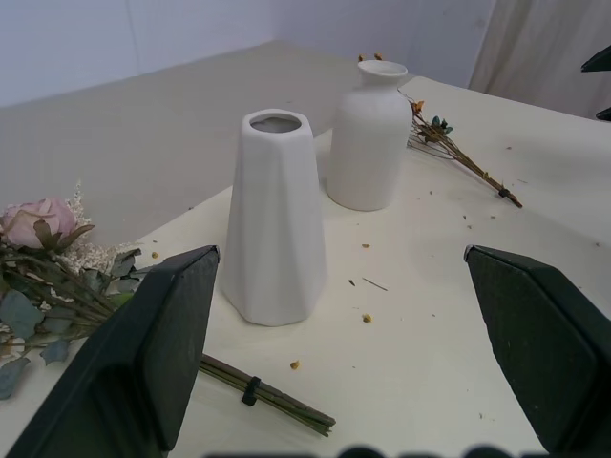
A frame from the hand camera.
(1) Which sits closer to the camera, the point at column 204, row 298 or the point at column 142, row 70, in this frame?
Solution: point at column 204, row 298
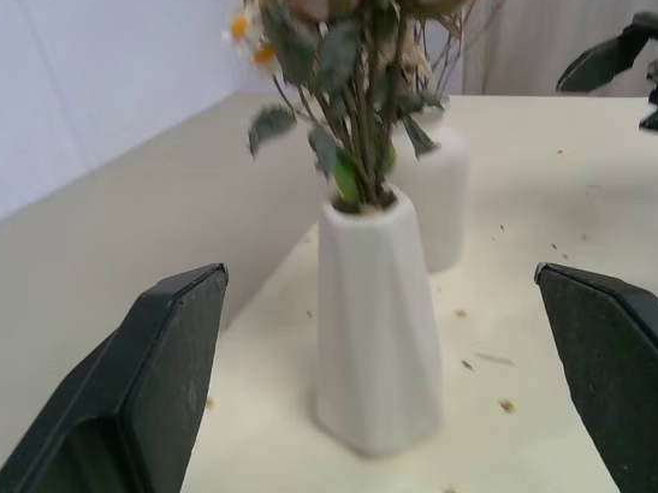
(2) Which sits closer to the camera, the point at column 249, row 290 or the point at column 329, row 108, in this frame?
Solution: point at column 329, row 108
